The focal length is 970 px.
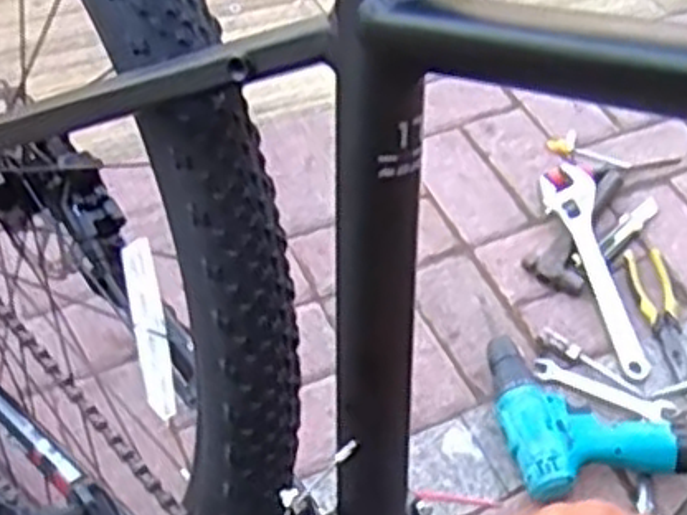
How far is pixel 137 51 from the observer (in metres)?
0.44

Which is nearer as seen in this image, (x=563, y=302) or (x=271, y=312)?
(x=271, y=312)

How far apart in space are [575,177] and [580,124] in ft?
0.45

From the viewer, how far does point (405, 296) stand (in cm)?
41.9

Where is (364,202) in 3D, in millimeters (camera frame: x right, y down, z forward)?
(8, -22, 394)

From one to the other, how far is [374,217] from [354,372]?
7.7 centimetres

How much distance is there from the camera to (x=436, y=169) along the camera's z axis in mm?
1221

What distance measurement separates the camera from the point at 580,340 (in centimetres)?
106.1

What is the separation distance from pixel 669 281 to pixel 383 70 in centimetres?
83.6

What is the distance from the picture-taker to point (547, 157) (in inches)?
48.63

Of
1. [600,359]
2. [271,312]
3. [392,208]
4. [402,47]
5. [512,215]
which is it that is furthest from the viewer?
[512,215]

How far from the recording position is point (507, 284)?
1.11 meters

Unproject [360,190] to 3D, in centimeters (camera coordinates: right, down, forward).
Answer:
(0.7, -2.7, 39.2)

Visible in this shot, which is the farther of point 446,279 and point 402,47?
point 446,279

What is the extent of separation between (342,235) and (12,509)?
236mm

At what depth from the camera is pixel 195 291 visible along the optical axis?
0.48 meters

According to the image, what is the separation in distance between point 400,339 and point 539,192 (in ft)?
2.53

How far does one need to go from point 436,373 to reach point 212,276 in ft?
1.98

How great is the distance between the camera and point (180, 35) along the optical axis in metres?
0.44

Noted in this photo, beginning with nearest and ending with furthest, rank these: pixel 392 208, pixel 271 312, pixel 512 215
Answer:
pixel 392 208
pixel 271 312
pixel 512 215

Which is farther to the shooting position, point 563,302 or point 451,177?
point 451,177

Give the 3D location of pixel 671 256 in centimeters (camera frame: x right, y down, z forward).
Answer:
(38.6, -0.1, 112.5)

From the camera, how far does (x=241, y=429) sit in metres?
0.51
